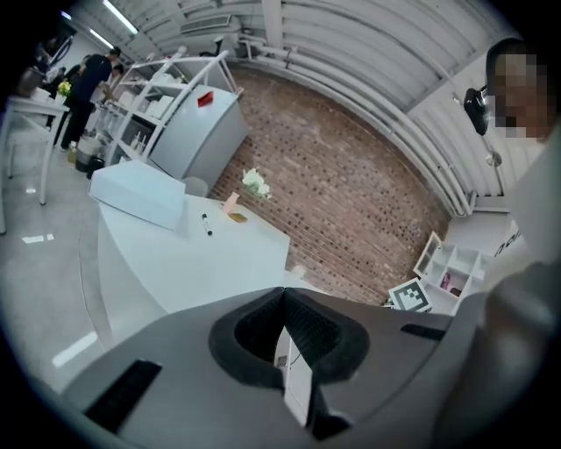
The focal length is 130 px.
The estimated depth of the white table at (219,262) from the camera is 0.3 metres.
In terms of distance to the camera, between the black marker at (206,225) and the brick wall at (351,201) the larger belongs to the brick wall.
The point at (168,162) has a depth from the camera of 0.9 metres.
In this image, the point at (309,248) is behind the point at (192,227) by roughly 1.1 metres.
